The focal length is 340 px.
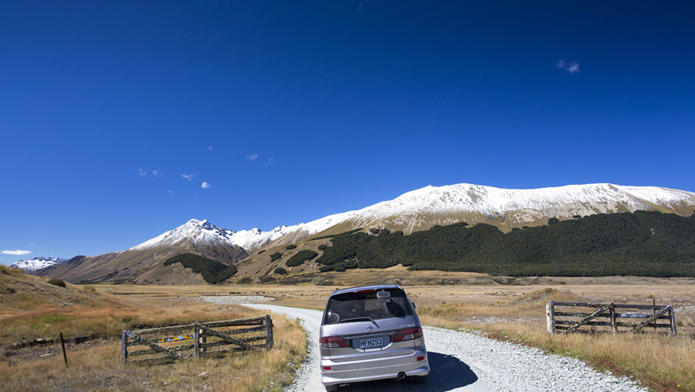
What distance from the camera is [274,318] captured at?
28578mm

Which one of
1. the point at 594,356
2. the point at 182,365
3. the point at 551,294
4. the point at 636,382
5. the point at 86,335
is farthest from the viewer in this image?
the point at 551,294

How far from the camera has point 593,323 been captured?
12750 millimetres

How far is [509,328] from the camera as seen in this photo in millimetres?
15438

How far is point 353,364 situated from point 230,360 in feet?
22.5

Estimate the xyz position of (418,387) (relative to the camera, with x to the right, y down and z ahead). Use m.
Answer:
(1.65, 4.47, 7.95)

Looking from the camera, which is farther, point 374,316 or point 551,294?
point 551,294

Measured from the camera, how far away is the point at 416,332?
7555mm

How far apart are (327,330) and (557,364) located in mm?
6740

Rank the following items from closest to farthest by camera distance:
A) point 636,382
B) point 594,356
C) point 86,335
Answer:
point 636,382, point 594,356, point 86,335

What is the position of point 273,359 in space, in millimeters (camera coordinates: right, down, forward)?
(-2458, 5447, 11398)

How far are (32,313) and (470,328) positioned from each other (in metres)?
26.4

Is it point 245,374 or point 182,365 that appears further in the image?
point 182,365

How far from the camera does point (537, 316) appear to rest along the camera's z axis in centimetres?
2516

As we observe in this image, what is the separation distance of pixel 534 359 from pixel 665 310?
7487mm

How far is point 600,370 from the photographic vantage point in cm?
846

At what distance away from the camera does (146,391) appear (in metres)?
8.67

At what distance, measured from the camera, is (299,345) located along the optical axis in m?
14.7

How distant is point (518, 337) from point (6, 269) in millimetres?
45130

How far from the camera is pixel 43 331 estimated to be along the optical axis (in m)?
18.3

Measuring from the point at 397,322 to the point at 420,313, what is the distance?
25.7 meters

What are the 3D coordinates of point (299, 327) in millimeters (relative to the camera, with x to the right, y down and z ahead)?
(-3137, 8500, 22094)

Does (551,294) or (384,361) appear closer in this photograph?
(384,361)
